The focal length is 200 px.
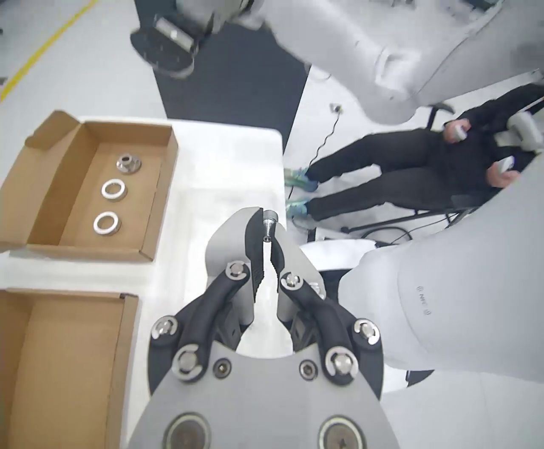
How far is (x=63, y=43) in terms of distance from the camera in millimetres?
1806

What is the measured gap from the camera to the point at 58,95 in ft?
5.002

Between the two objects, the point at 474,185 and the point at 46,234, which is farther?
the point at 474,185

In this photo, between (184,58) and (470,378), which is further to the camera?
(470,378)

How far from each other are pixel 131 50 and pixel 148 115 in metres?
1.012

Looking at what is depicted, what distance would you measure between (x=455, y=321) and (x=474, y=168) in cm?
87.7

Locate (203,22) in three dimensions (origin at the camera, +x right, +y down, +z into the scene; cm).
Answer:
(-6.4, -21.2, 19.7)

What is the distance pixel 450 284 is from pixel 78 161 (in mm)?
730

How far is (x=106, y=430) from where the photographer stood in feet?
0.849

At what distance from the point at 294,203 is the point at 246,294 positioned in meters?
1.209

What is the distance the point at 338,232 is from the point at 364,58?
107.1cm

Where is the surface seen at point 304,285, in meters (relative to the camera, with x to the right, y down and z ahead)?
(0.017, 0.025, 0.089)

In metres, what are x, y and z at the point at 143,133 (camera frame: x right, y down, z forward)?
(-0.305, -0.234, 0.495)

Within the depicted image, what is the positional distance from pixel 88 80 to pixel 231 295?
100.15 inches

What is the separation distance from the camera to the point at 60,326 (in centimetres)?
34.6

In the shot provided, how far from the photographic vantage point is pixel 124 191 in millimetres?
457

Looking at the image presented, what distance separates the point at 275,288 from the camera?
1.418 feet

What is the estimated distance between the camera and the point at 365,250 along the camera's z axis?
89.0 centimetres

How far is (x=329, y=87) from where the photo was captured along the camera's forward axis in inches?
78.36

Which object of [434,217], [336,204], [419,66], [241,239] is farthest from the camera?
[434,217]

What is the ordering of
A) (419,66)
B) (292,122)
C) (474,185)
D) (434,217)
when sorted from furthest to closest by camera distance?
1. (434,217)
2. (292,122)
3. (474,185)
4. (419,66)

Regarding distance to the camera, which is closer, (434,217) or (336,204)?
(336,204)

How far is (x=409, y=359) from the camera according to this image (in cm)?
30.9
